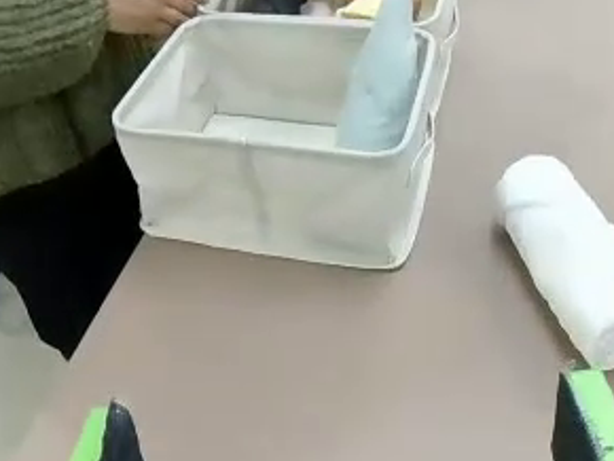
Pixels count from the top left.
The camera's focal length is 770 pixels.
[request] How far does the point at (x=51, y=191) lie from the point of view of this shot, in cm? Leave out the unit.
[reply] 83.6
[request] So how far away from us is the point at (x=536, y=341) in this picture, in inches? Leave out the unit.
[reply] 27.0
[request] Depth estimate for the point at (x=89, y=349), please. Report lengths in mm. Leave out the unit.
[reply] 648
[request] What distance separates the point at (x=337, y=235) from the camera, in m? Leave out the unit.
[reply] 0.712
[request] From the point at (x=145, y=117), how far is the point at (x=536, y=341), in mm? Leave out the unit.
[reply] 423
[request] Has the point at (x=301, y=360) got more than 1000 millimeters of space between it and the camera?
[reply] nope
